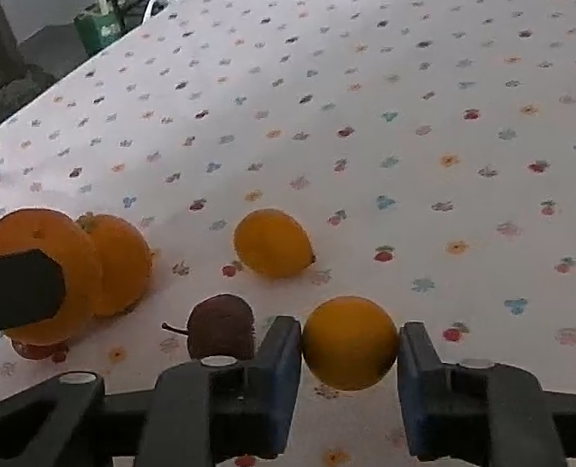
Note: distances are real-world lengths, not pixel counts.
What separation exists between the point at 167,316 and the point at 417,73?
6.97 inches

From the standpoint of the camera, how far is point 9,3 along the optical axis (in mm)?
2448

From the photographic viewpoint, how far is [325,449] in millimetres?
178

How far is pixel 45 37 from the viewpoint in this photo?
253.0cm

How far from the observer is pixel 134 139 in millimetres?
341

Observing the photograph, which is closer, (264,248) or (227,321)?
(227,321)

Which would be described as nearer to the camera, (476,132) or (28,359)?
(28,359)

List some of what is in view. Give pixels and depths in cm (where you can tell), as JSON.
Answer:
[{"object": "yellow-orange fruit", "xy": [275, 244], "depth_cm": 22.7}, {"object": "dark brown fruit", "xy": [222, 327], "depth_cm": 19.3}, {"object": "large orange", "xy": [79, 275]}, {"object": "small orange", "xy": [349, 342], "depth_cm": 12.9}]

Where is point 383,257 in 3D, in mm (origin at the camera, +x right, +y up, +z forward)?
(34, -9, 229)

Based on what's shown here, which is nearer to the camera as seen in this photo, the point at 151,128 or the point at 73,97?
the point at 151,128

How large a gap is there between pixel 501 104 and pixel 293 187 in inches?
3.97

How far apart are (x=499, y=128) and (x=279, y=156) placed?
0.098 m

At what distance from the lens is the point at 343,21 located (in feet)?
1.298

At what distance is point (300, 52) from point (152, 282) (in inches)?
7.28

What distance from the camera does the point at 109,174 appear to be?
0.320 metres

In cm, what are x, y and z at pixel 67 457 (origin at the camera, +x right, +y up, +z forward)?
(-2.8, -2.8, 7.5)

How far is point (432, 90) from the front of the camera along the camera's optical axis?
302 millimetres

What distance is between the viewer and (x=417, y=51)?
33.8 cm
